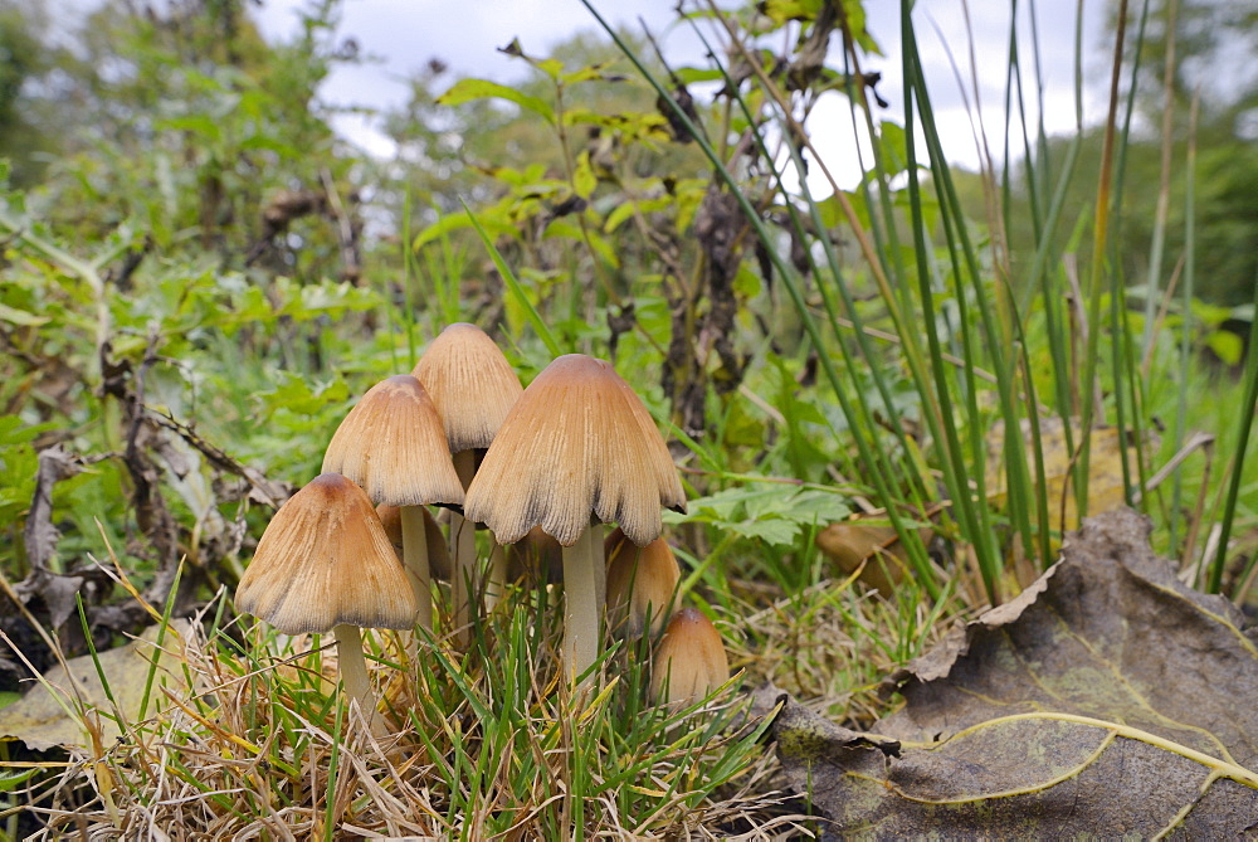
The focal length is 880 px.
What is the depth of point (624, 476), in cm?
19.9
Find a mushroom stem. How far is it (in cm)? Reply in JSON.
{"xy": [463, 554], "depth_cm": 25.0}
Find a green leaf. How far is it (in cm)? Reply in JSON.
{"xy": [516, 288], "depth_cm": 24.9}
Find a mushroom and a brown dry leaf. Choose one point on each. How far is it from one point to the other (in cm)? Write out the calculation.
Mushroom: pixel (578, 482), depth: about 19.5 cm
Brown dry leaf: pixel (1062, 468), depth: about 35.1 cm
Gap in the image plane: about 18.3 cm
Depth gap = 35.1 - 19.5 = 15.6 cm
Straight-line distance = sqrt(gap in the image plane^2 + depth gap^2) = sqrt(18.3^2 + 15.6^2) = 24.0 cm
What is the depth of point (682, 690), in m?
0.24
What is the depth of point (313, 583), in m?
0.19
